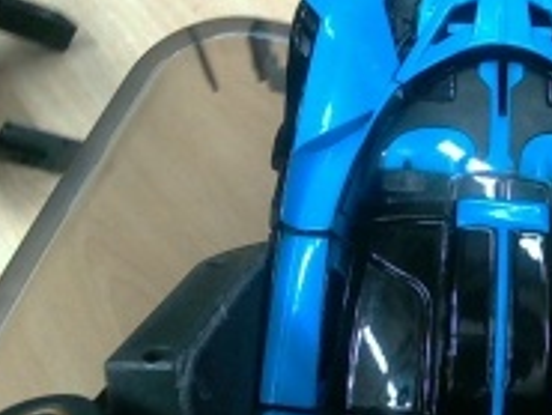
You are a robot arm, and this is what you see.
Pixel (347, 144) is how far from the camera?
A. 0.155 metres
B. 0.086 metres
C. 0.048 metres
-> B. 0.086 metres
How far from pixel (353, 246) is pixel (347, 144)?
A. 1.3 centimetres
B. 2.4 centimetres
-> A. 1.3 centimetres
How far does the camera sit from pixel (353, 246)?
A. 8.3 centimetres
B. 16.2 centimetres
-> A. 8.3 centimetres
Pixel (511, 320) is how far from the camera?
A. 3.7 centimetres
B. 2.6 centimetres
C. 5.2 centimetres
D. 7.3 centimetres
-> D. 7.3 centimetres
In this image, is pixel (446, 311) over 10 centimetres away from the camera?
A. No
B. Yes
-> A. No
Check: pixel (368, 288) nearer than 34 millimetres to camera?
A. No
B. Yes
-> A. No
